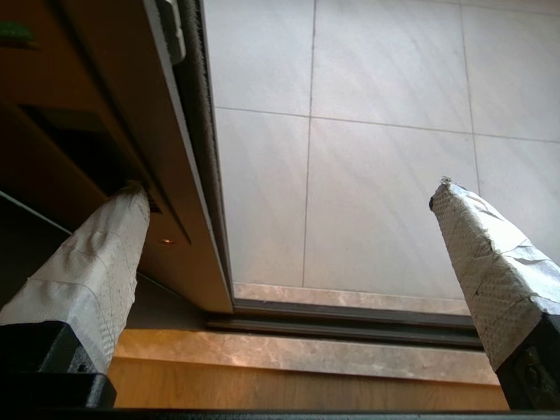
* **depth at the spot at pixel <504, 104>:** 148 centimetres.
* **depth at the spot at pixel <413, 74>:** 147 centimetres.
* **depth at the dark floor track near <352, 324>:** 115 centimetres.
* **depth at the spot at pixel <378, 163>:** 134 centimetres.
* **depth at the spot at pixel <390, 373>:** 110 centimetres.
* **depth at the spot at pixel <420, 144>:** 138 centimetres.
